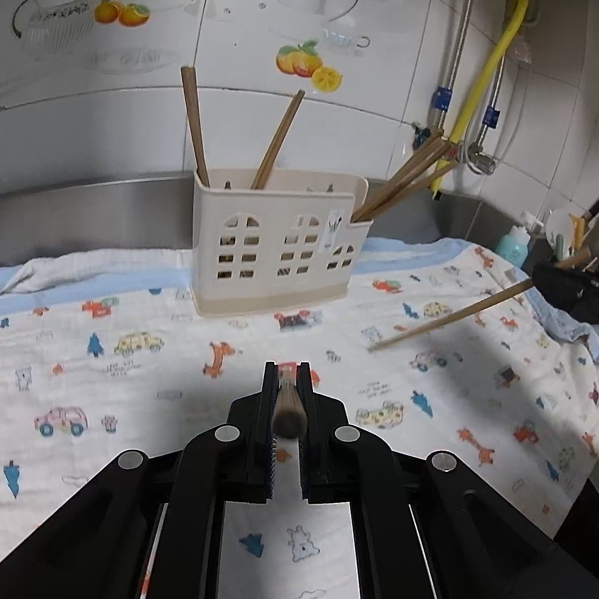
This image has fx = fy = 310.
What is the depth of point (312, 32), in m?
0.296
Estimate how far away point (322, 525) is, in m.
0.178
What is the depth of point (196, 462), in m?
0.064
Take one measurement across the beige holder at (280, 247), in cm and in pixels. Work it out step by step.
True size ≈ 15.5 cm
Edge pixels: (282, 170), (282, 310)
Size in the image = 310 - 170 = 140 px
